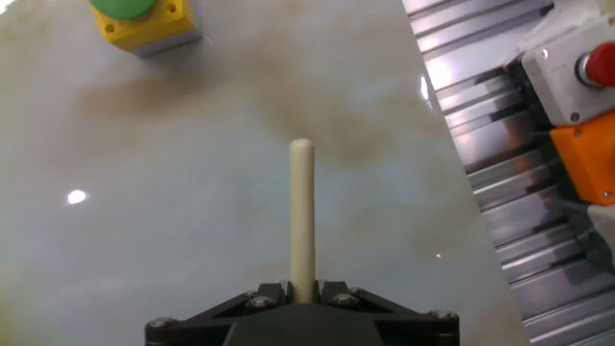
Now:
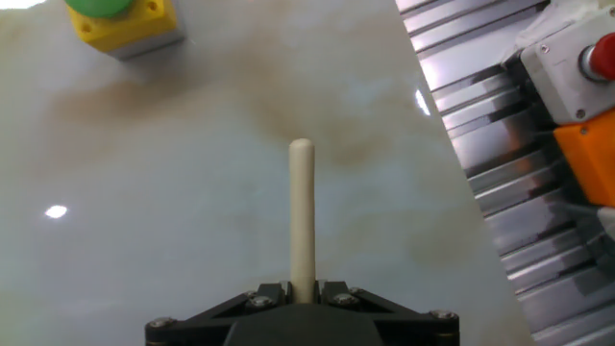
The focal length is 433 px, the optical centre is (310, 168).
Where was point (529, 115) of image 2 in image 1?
[529, 116]
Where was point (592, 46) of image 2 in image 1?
[588, 53]
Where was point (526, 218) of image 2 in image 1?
[521, 213]
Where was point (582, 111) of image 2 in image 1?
[577, 115]
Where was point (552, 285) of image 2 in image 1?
[544, 276]
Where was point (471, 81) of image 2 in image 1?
[474, 81]
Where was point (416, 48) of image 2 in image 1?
[422, 49]
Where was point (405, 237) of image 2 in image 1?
[406, 229]
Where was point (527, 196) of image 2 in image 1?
[523, 192]
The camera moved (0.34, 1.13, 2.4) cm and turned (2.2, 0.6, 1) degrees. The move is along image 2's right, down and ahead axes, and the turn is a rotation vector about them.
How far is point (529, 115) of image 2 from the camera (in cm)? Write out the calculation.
Match in image 1: (529, 116)
Lens distortion: small
Corrected for the turn = (529, 116) rotated by (-2.2, -0.6, -1) degrees = (522, 129)
Shift in y = 129 − 115 = 14 px
Pixels from centre = 129 − 168 = -39 px
Depth = (focal length × move down − pixels from centre × move ahead) / shift = (433 × 1.13 − (-39) × 2.4) / 14 = (489.29 − (-93.6)) / 14 = 582.89 / 14 = 41.6 cm
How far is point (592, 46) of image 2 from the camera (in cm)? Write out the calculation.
Match in image 1: (588, 53)
Lens distortion: small
Corrected for the turn = (588, 53) rotated by (-2.2, -0.6, -1) degrees = (577, 67)
Shift in y = 67 − 46 = 21 px
Pixels from centre = 67 − 168 = -101 px
Depth = (focal length × move down − pixels from centre × move ahead) / shift = (433 × 1.13 − (-101) × 2.4) / 21 = (489.29 − (-242.4)) / 21 = 731.69 / 21 = 34.8 cm
